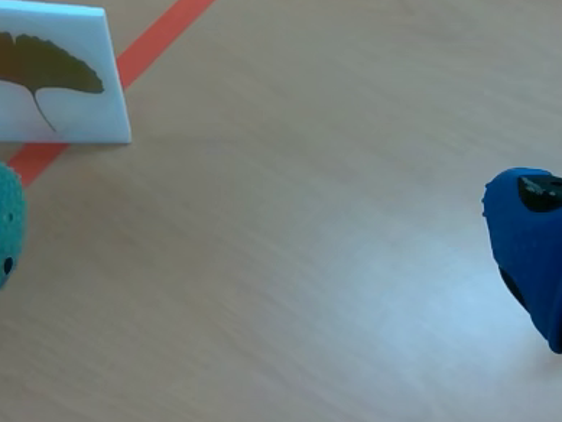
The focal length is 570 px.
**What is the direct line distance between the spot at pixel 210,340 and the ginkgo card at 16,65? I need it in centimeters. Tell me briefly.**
roughly 16.6 cm

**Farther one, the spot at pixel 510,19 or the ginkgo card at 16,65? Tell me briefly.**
The more distant is the spot at pixel 510,19.

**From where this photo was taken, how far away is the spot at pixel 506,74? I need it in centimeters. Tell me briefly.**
Close to 38.9 cm.

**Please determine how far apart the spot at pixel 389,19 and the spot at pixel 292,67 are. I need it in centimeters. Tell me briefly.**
Best guess: 8.7 cm.

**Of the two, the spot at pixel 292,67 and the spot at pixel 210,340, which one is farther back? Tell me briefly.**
I think the spot at pixel 292,67.

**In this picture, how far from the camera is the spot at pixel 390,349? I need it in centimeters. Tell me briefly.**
It's about 30.5 cm away.

